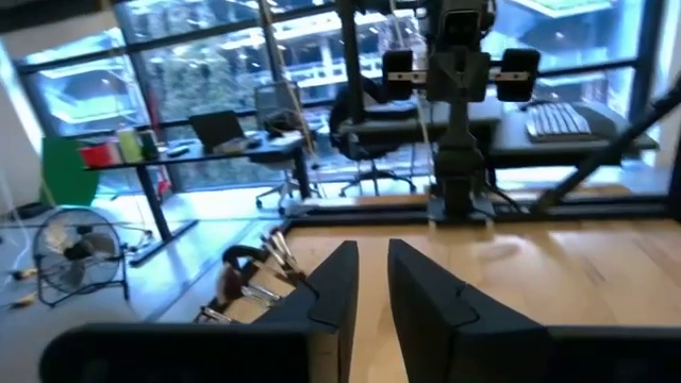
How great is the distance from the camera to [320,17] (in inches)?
126.70

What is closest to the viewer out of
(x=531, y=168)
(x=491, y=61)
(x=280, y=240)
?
(x=491, y=61)

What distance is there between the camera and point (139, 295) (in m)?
2.199

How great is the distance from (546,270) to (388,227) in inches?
11.45

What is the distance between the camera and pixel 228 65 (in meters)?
3.474

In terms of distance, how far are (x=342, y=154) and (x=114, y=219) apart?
233.0 cm

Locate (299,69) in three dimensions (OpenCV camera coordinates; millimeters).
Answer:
(-437, -1235, 3401)

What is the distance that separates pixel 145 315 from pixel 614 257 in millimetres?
2244

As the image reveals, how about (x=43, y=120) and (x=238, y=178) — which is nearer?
(x=238, y=178)

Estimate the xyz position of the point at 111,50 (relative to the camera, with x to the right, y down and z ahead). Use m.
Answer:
(-2.470, -1.530, 3.623)

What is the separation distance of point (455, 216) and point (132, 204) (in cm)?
378.8

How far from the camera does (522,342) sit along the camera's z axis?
36 mm

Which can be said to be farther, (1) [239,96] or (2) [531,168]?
(1) [239,96]

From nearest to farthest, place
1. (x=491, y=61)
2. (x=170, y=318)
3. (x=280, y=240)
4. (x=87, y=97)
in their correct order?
(x=491, y=61), (x=280, y=240), (x=170, y=318), (x=87, y=97)

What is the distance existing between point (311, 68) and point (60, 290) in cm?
267.3

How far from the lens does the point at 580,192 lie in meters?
0.687

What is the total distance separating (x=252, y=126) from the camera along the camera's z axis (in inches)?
139.03

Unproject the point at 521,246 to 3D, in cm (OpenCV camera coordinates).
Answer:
(29.4, 8.5, 56.6)

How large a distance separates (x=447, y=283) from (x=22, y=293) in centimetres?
331.6

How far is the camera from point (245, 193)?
3724 millimetres

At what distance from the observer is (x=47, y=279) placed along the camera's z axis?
7.141 ft

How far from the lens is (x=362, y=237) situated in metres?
0.679

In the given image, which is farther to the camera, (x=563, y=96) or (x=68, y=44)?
(x=68, y=44)
